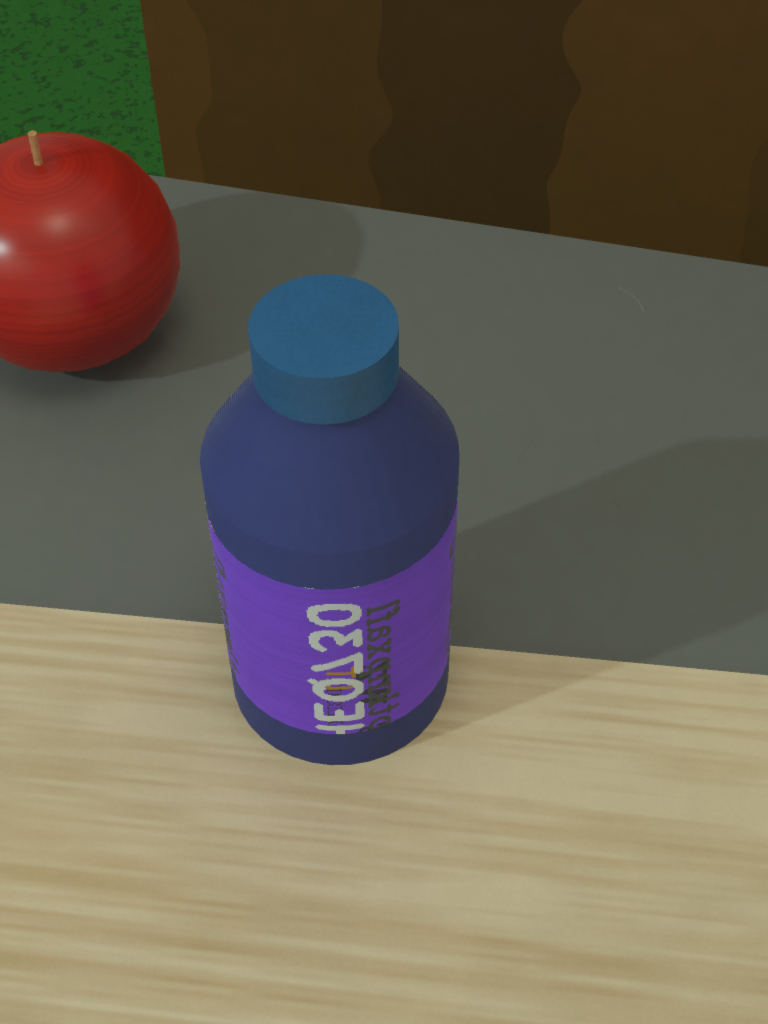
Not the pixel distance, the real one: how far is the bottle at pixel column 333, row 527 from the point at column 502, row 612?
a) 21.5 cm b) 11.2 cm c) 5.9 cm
b
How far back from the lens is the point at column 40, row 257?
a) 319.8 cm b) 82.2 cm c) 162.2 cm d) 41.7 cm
d
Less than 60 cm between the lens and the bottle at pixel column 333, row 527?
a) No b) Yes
b
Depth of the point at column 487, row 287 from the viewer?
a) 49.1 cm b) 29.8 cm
a
